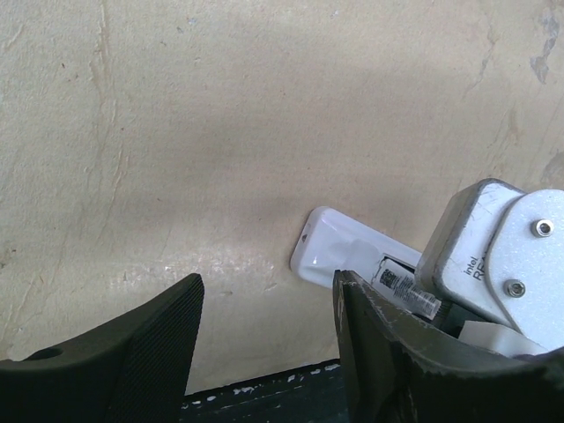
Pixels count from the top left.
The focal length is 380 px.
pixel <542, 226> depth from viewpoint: 108 millimeters
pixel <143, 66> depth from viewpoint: 190 millimeters
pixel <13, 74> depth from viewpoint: 167 millimeters
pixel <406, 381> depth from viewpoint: 69 millimeters
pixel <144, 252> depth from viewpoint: 206 millimeters
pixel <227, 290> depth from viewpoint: 233 millimeters
